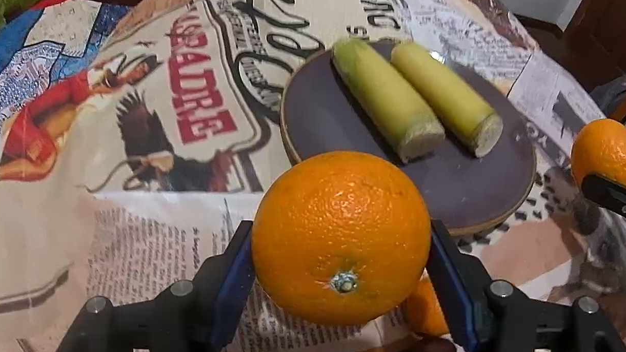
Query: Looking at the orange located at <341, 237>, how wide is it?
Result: The true width of the orange located at <341, 237> is 5.7 centimetres.
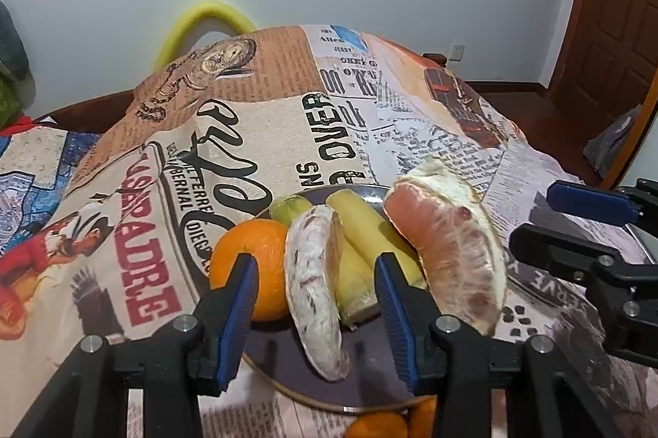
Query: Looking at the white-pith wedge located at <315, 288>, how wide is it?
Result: The true width of the white-pith wedge located at <315, 288> is 2.5 centimetres.
